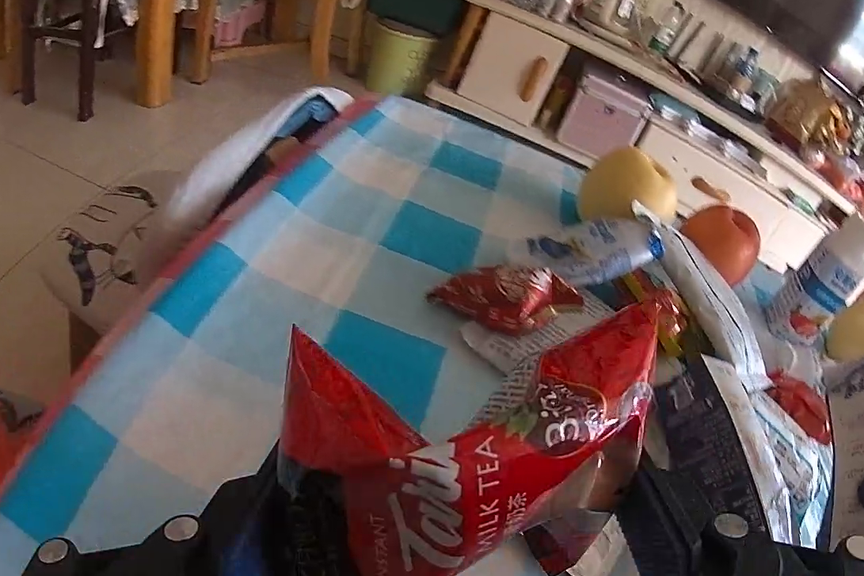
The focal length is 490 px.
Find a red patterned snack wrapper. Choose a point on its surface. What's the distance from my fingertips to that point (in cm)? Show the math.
Where the fingertips would meet: pixel (454, 430), depth ≈ 13.1 cm
Red patterned snack wrapper: pixel (509, 299), depth ≈ 23.7 cm
Ahead = object depth − fingertip depth = 23.7 − 13.1 = 10.6 cm
Right of the fingertips ≈ 2.7 cm
Down from the fingertips ≈ -3.7 cm
Total distance = √(ahead² + right² + down²) = √(10.6² + 2.7² + (-3.7)²) = 11.5 cm
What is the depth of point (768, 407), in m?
0.262
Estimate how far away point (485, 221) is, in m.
0.334
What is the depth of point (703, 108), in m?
1.211
